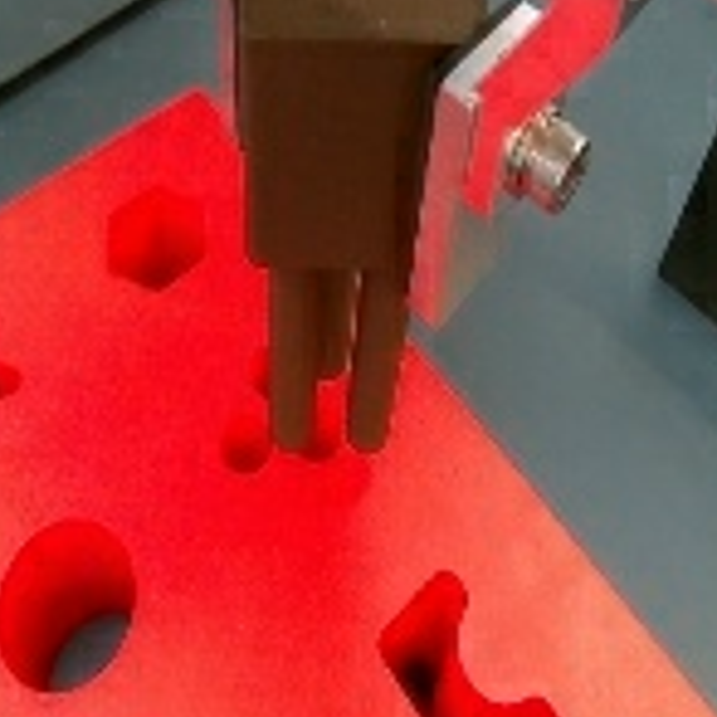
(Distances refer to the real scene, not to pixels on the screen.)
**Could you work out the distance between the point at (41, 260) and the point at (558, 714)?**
17.9 centimeters.

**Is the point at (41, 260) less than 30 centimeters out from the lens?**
Yes.

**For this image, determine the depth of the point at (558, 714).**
18.7 centimeters.

